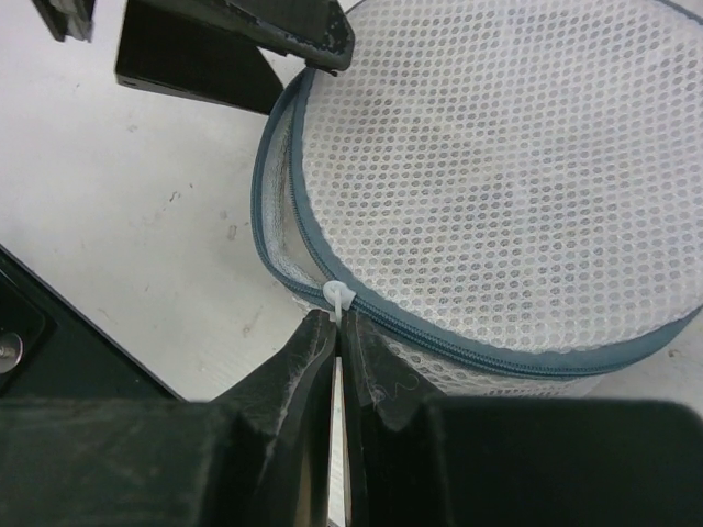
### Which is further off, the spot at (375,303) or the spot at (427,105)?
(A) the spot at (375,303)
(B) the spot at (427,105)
B

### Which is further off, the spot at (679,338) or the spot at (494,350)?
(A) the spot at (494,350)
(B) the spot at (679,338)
B

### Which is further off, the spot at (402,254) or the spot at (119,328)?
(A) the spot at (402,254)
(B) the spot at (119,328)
B

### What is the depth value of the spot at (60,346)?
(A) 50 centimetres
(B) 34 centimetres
B

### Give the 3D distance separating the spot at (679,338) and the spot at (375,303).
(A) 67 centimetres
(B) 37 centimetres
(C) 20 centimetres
C

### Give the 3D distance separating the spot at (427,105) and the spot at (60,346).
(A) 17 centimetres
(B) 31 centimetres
B

